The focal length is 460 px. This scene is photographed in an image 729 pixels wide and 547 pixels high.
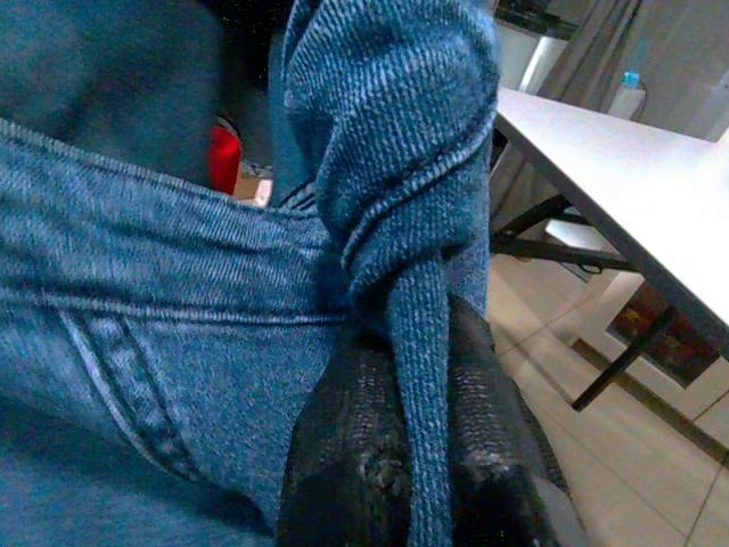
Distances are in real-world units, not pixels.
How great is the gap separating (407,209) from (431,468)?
0.118 ft

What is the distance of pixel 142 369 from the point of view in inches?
3.89

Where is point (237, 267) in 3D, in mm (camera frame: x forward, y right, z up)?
(105, -29, 0)

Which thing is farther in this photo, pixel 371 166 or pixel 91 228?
pixel 91 228

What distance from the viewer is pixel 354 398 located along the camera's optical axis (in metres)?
0.06

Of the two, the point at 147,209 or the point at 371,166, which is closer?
the point at 371,166

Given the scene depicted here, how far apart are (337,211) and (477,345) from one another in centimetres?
3.0

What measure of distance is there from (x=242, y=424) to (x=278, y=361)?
0.62 inches

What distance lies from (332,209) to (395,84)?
0.02 meters

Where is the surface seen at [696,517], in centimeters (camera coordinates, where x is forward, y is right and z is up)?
(93.7, 67.1, -50.4)

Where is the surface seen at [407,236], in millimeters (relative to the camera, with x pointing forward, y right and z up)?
(68, 6, 5)

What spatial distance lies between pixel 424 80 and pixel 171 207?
0.06 m

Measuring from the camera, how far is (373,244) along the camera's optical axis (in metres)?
0.07

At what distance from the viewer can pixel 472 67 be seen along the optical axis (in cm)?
6.9

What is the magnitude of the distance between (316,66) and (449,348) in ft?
0.16

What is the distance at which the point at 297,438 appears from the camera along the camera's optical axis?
0.07 meters

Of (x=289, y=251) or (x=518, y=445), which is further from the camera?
(x=289, y=251)

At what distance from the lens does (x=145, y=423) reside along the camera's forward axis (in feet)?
0.33

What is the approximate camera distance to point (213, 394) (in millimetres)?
105

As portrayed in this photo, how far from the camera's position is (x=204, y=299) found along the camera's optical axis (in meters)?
0.10

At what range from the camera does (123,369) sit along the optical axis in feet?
0.33
